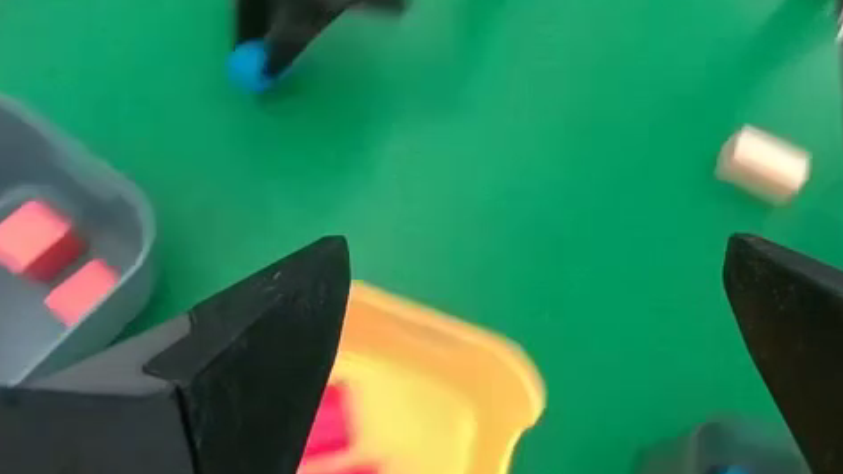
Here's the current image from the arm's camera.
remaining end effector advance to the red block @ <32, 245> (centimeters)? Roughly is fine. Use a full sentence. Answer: Only counting the approach direction, the red block @ <32, 245> is forward of the fingertip plane by 18 centimeters.
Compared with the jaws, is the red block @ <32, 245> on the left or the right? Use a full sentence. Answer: In the photo, the red block @ <32, 245> is found to the left of the gripper.
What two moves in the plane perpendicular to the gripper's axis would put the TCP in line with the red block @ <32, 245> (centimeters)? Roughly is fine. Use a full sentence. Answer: The sideways and vertical offset from the gripper's axis to the red block @ <32, 245> is 25 centimeters left and 9 centimeters down.
